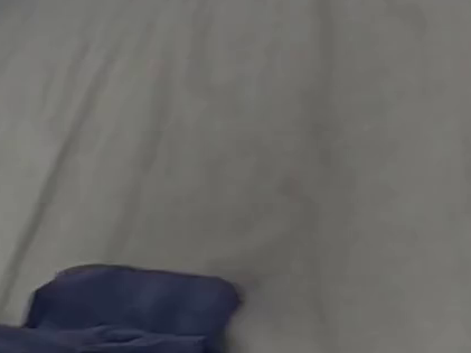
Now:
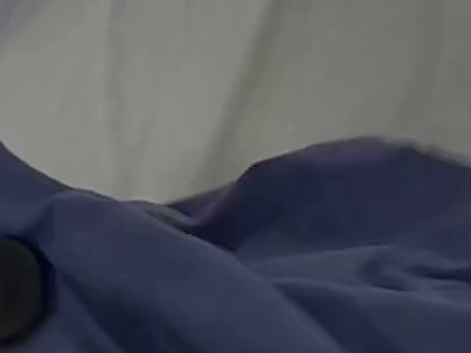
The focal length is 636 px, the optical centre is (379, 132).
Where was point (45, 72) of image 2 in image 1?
out of view
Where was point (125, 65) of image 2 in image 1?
out of view
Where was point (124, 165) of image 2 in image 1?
out of view
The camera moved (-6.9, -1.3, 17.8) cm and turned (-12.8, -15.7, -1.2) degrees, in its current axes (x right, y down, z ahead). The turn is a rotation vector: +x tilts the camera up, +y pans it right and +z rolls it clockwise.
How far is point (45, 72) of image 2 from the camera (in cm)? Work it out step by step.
Match in image 1: out of view, so can't triangulate
Estimated depth ≈ 60.9 cm
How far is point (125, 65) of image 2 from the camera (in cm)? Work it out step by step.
Match in image 1: out of view, so can't triangulate
Estimated depth ≈ 46.2 cm
